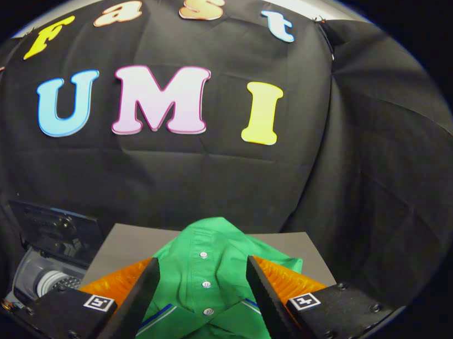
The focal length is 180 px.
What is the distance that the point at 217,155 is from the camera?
708 mm

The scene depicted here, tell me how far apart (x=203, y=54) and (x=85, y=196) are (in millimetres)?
823

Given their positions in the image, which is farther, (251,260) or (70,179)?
(70,179)

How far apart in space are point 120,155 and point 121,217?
12.68 inches

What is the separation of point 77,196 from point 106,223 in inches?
7.78

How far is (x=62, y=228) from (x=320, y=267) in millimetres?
524

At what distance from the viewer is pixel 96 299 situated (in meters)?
0.047

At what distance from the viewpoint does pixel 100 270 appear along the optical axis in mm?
164

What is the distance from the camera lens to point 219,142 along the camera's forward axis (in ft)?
2.275

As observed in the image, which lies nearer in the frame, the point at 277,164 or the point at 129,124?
the point at 129,124

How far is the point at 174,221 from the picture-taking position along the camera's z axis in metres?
0.746

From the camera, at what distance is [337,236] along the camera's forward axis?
645 millimetres

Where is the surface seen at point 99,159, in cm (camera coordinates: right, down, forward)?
(-48.6, -5.6, 57.4)

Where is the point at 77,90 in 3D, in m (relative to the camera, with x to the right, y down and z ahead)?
(-0.550, -0.377, 0.455)

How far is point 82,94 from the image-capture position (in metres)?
0.468

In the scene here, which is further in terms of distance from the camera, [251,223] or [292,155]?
[251,223]

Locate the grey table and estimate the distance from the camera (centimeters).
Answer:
[123, 244], 22.8 centimeters

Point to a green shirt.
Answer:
(206, 304)

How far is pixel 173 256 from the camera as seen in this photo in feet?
0.643
